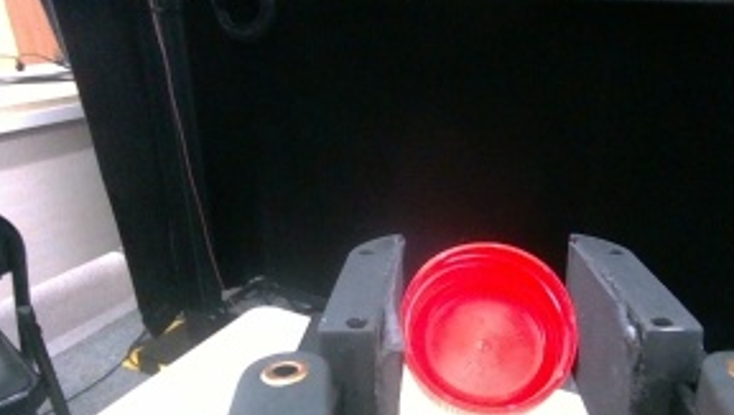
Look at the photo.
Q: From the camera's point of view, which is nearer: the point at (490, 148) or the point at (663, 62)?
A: the point at (663, 62)
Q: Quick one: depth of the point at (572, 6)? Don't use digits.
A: one thousand one hundred eleven millimetres
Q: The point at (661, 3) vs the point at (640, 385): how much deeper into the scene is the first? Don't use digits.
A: nine hundred fifty-six millimetres
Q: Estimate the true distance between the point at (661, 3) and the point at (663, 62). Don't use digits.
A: one hundred ten millimetres
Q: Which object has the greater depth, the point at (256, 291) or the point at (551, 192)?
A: the point at (256, 291)
